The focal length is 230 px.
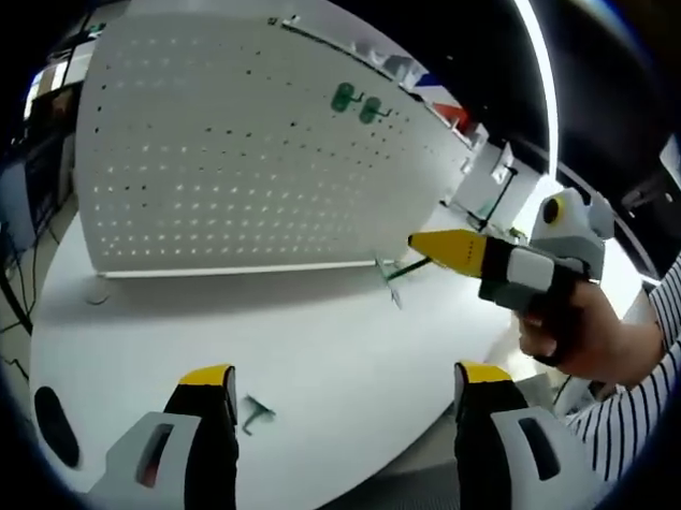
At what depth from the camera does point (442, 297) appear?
0.59m

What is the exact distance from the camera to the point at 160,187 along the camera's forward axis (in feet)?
0.69

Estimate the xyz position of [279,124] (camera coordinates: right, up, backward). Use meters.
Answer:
(-0.076, 0.164, -0.245)

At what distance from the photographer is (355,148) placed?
324 mm

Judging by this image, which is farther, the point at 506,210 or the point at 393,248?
the point at 506,210

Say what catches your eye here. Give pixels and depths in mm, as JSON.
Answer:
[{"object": "loose green hook", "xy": [257, 412], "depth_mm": 208}, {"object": "white pegboard mounting plate", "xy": [232, 158], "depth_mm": 245}, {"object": "round white table", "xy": [318, 341], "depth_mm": 331}]

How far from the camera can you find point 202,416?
0.05 m

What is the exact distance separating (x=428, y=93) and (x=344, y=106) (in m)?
4.17

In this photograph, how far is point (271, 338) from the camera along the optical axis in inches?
11.89

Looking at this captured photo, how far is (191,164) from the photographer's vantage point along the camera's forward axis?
0.719 ft

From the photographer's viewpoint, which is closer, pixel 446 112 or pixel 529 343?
pixel 529 343

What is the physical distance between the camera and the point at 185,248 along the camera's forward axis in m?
0.29

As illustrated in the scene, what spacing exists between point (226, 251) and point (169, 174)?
0.16 m

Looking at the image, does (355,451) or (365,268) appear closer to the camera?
(355,451)

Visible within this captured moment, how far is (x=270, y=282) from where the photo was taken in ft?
1.27

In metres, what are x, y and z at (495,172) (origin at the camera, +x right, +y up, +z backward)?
(1.439, 0.779, -1.668)

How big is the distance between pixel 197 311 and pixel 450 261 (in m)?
0.32

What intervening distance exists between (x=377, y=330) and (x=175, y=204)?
1.263ft
